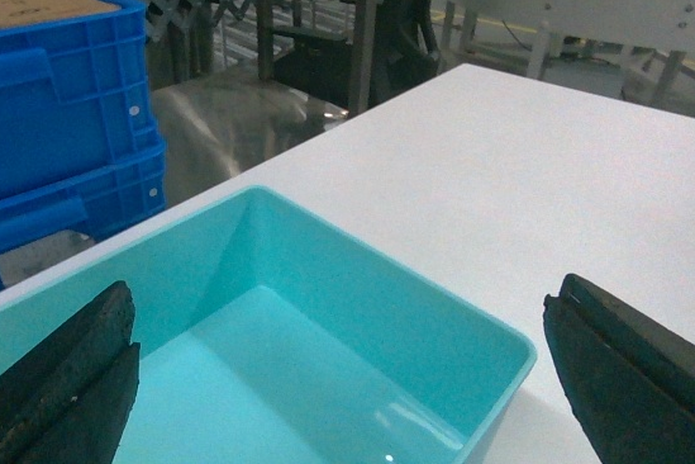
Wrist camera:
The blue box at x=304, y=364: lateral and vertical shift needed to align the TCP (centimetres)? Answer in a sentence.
Getting the TCP in line with the blue box at x=304, y=364 takes 0.6 cm left and 24.7 cm down.
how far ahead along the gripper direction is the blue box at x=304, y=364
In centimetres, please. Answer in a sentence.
Counting only the direction the gripper points, the blue box at x=304, y=364 is ahead of the jaw tips by 18.0 cm.
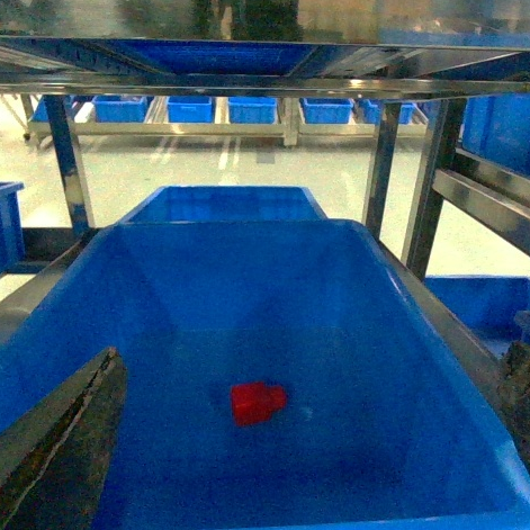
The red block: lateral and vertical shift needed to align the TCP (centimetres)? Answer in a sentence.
Getting the TCP in line with the red block takes 2.3 cm left and 29.7 cm down.
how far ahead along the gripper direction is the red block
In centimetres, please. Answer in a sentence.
Counting only the direction the gripper points, the red block is ahead of the jaw tips by 27.3 cm.
